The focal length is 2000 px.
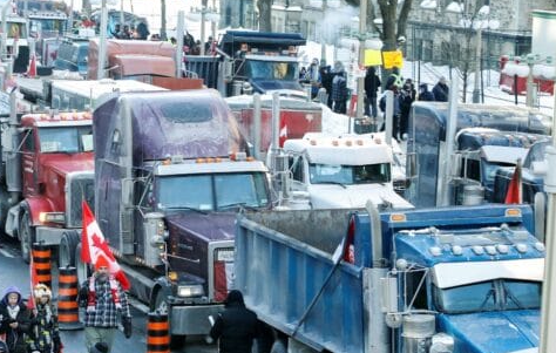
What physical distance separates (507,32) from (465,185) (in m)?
41.0

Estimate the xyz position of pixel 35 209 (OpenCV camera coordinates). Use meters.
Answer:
(-3.70, 0.50, 30.49)

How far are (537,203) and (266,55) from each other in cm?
3577

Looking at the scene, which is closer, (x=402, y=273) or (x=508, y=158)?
(x=402, y=273)

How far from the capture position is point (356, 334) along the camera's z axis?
19227mm

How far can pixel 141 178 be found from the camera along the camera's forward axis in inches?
1051

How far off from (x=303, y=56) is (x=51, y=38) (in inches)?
358

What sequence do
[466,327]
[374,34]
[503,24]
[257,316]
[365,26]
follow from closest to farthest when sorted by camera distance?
[466,327]
[257,316]
[365,26]
[374,34]
[503,24]

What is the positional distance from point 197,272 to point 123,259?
7.57ft

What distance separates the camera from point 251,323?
69.4 ft

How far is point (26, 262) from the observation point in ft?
101

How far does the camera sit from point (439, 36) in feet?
249

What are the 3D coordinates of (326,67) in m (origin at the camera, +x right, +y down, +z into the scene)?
(1.48, -3.34, 61.86)

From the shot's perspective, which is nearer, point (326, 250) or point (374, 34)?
point (326, 250)

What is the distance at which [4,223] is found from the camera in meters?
32.4

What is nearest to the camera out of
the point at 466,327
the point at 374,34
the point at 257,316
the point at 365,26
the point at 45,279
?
the point at 466,327

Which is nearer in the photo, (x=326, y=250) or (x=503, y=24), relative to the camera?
(x=326, y=250)

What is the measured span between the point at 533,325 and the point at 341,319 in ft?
7.47

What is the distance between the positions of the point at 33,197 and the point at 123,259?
172 inches

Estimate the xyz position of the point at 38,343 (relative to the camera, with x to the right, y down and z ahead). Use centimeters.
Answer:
(-247, 172, 2052)

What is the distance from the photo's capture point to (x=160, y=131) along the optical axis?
27138mm

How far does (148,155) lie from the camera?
1063 inches

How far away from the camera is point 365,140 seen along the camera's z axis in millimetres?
30326
